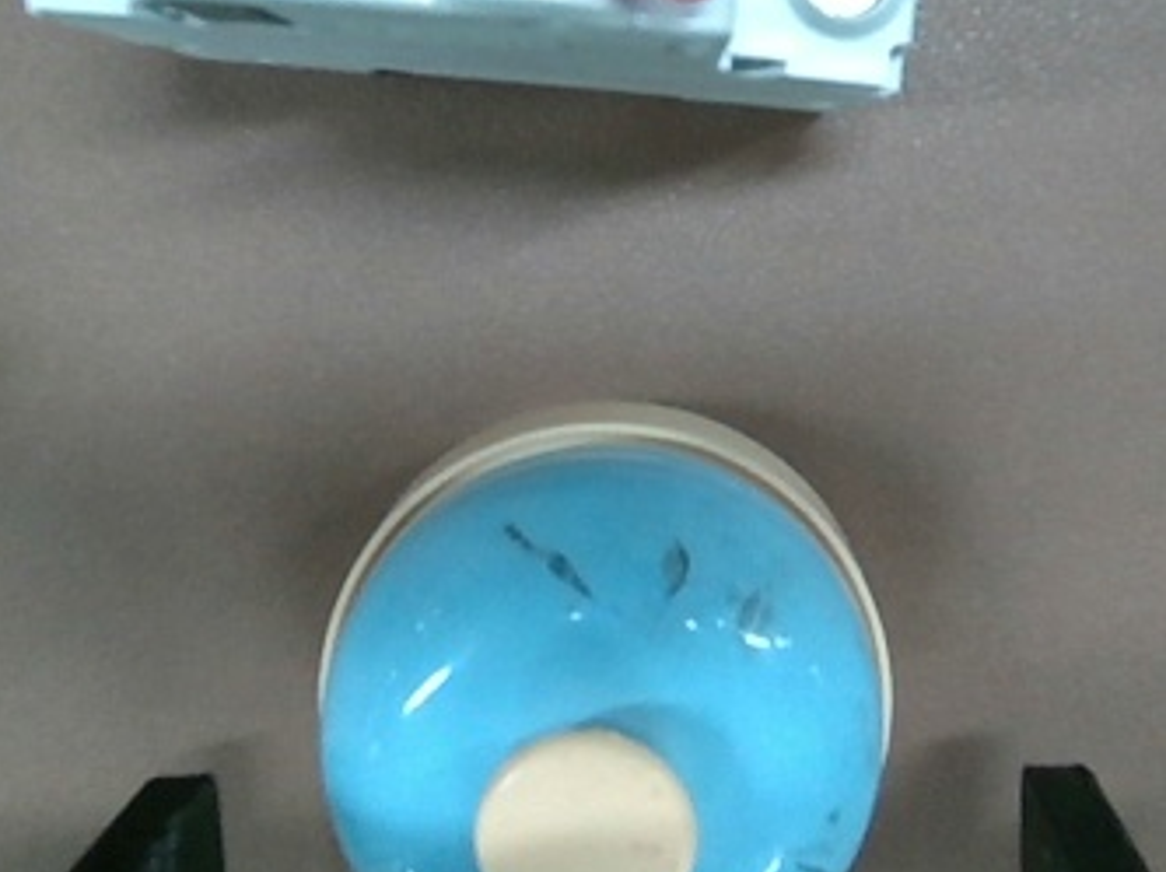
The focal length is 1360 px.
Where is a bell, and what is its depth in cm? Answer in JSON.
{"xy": [600, 772], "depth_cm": 12.2}
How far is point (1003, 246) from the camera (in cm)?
16.0
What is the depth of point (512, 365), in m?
0.159
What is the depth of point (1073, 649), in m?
0.165
